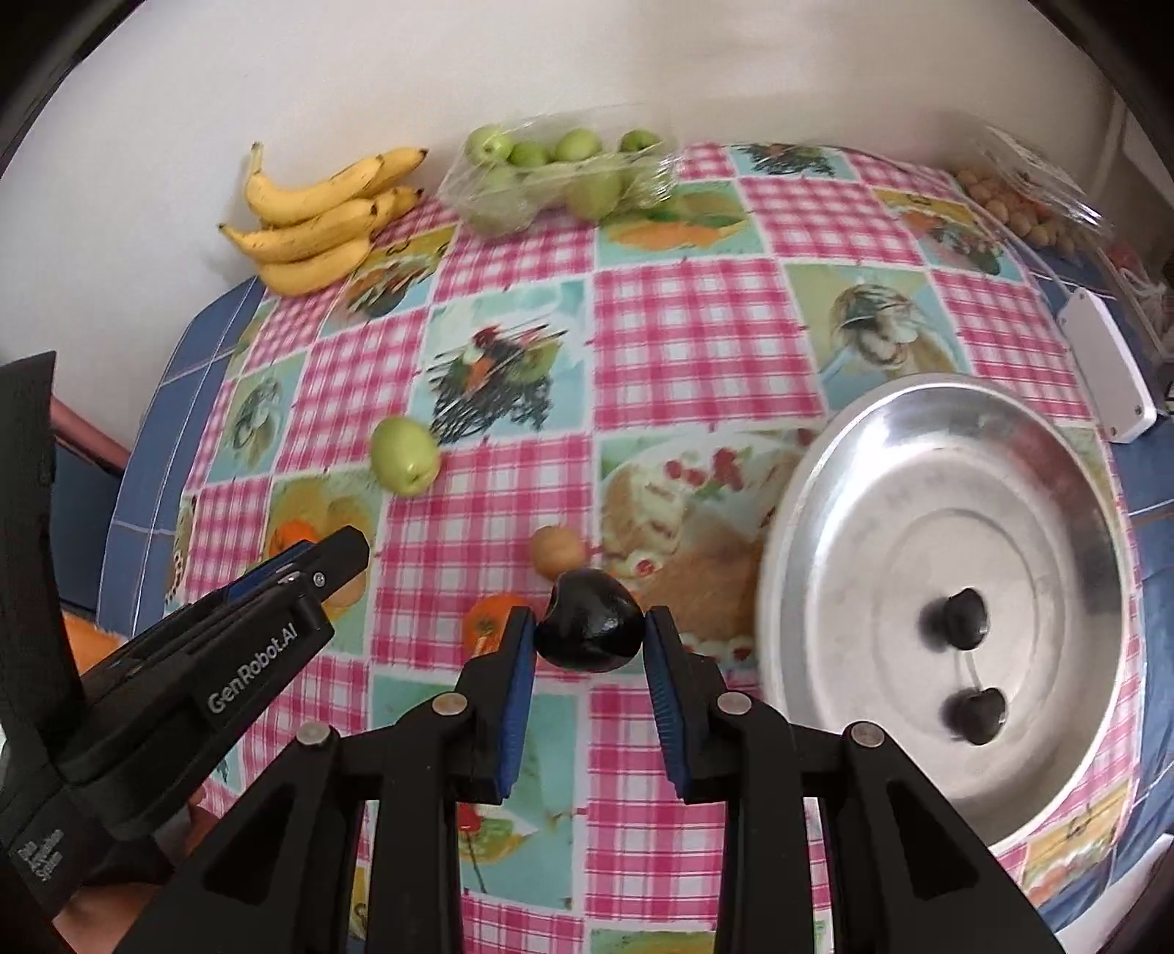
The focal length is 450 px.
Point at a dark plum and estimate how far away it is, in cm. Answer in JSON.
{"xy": [588, 622], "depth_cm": 10.8}
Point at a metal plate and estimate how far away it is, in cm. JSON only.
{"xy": [844, 507], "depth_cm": 18.6}
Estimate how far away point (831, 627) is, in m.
0.173
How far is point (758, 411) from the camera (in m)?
0.216
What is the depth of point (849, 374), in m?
0.211
